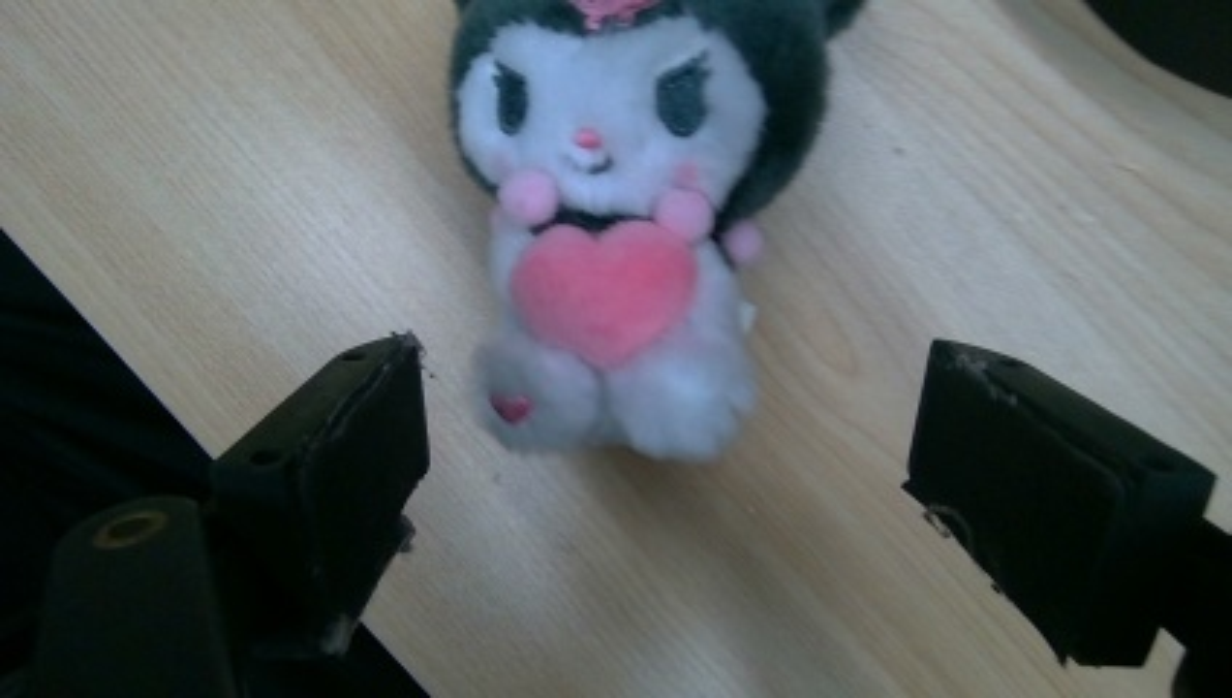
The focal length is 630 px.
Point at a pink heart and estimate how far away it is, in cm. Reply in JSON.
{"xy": [605, 283], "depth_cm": 10.2}
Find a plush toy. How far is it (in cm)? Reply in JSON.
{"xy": [640, 106], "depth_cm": 10.6}
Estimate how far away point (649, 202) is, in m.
0.109
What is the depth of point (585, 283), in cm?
10.2
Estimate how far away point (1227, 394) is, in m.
0.145
